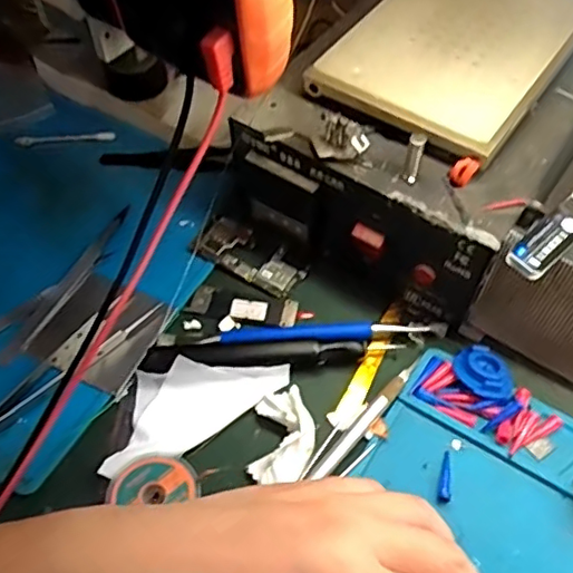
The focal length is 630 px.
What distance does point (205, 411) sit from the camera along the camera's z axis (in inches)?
13.67

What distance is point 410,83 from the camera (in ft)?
1.146

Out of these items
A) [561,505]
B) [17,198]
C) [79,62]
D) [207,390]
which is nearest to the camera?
[561,505]

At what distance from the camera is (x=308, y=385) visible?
0.359 m

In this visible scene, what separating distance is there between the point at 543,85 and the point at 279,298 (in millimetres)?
193

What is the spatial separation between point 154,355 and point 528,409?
21.1 cm

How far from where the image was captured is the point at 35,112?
1.618 ft

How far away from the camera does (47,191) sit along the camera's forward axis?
1.487 feet

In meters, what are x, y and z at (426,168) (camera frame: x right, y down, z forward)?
(0.074, -0.062, 0.335)

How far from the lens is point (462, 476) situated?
1.063 feet

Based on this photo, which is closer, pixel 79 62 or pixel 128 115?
pixel 128 115

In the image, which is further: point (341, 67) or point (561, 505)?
point (341, 67)

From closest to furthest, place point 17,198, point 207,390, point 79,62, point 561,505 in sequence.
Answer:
point 561,505, point 207,390, point 17,198, point 79,62

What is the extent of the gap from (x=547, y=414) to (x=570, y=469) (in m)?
0.031

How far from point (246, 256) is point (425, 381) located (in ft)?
0.462

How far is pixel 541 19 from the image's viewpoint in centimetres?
37.6

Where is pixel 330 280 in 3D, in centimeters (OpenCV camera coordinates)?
(2.9, -0.4, 40.8)

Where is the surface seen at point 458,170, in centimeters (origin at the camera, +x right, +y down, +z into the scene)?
(8.9, -5.9, 32.6)

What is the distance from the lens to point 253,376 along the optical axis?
35.8 centimetres

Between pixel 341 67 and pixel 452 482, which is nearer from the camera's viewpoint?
pixel 452 482

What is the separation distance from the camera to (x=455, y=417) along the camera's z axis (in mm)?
341

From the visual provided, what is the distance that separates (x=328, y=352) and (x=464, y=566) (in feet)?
0.479

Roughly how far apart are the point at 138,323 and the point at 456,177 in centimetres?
20.0
